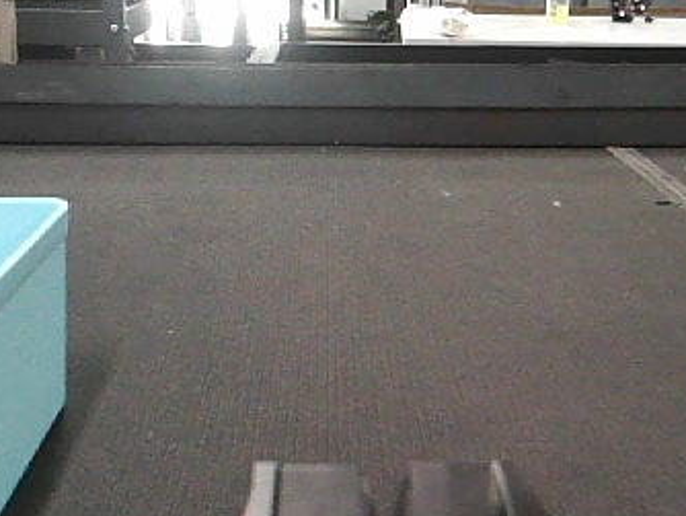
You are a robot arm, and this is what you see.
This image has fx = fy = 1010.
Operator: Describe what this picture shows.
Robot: A gripper faces a mostly empty dark grey surface with part of a light blue box at the left and a dark bar across the back, beyond which are a bright light and a white tabletop.
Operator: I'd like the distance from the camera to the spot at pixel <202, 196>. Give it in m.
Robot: 0.837
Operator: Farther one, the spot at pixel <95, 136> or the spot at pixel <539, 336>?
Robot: spot at pixel <95, 136>
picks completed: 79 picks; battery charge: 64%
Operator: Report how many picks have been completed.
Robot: 79 picks
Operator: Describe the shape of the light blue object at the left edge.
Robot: It looks boxy, with straight sides and a slightly rounded corner.
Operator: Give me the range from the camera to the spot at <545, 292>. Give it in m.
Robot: 0.635
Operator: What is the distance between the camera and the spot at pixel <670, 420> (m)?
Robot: 0.479
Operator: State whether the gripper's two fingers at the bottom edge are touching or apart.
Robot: slightly apart
